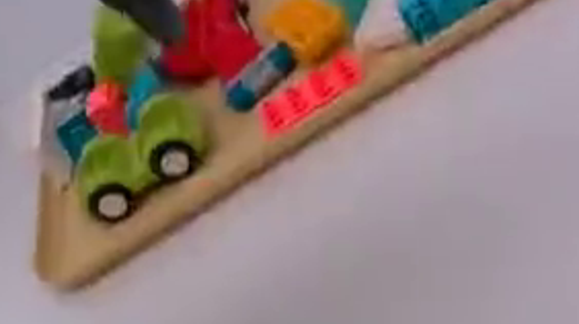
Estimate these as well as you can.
### how wide the yellow block at 306,21 is? Use cm. Roughly is fine.
4

